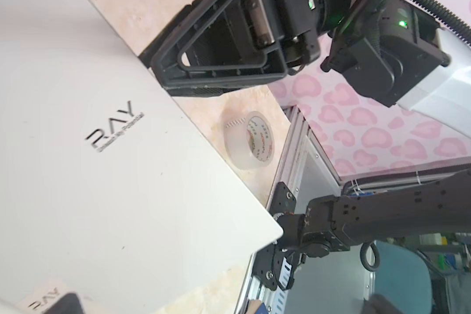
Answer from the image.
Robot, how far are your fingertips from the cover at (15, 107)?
15.3cm.
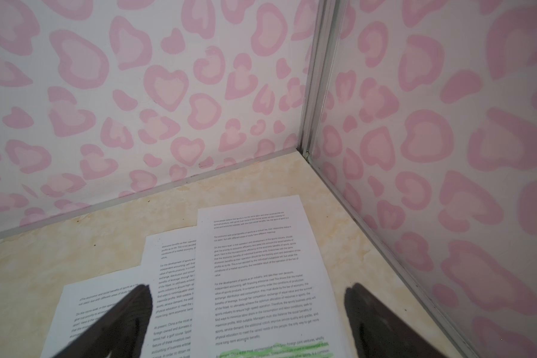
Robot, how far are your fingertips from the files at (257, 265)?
25.0cm.
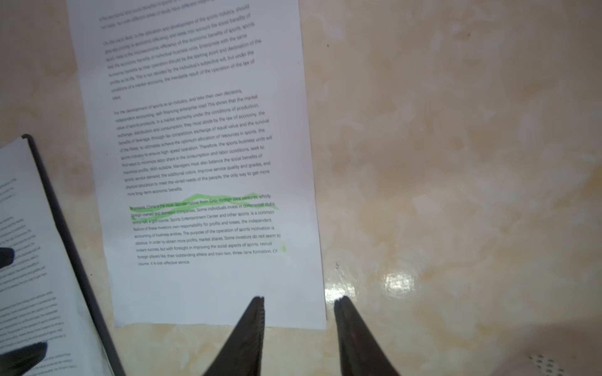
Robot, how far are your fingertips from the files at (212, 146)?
14.3cm.
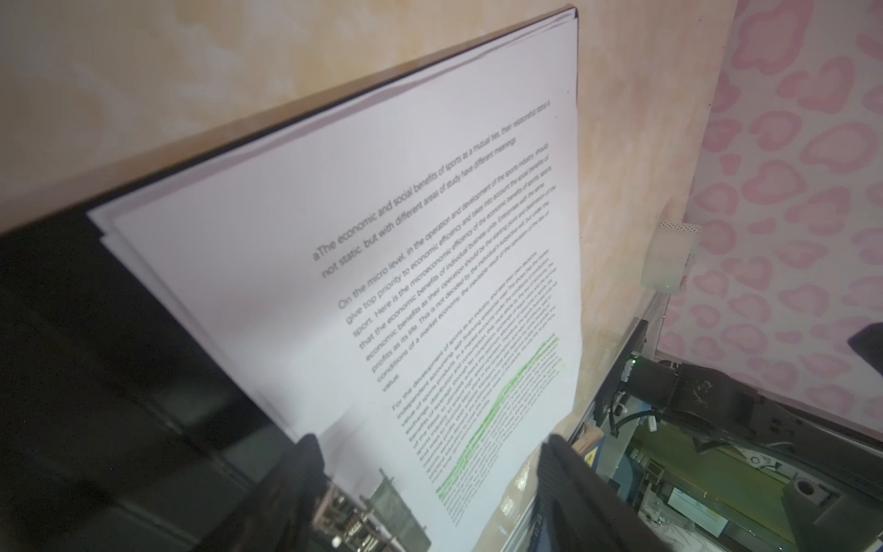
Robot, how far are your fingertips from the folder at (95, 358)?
8.5cm.
